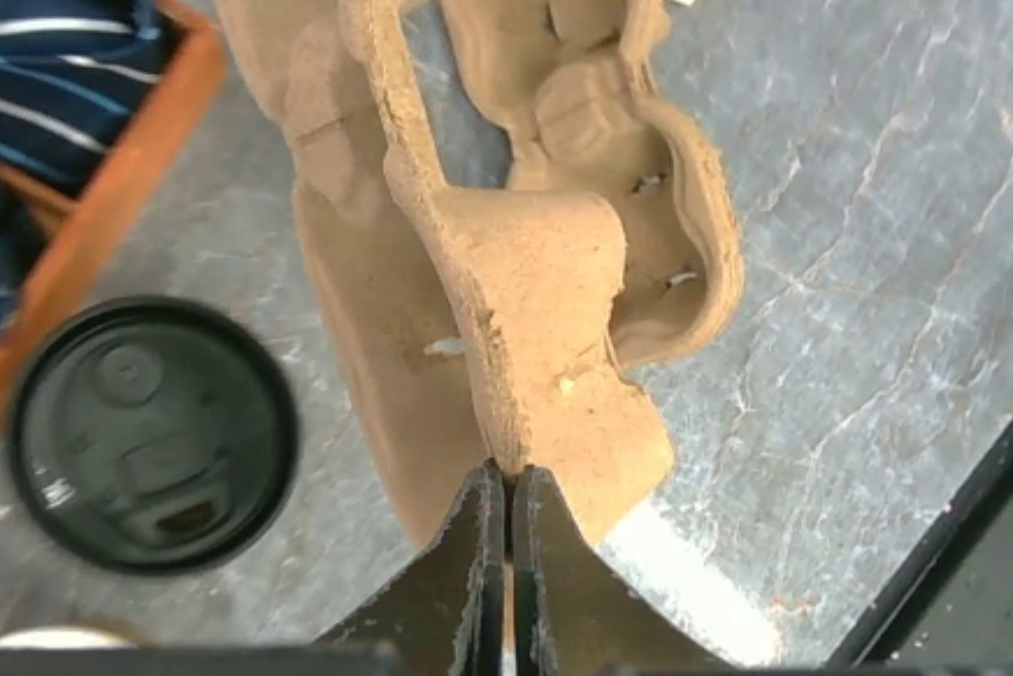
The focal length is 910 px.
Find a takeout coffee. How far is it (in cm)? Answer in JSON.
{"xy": [154, 435], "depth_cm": 27.2}
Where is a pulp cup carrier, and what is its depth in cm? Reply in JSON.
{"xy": [544, 263], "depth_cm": 15.6}
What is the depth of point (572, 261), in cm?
16.0
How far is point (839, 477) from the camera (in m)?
0.452
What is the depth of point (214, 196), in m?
0.384
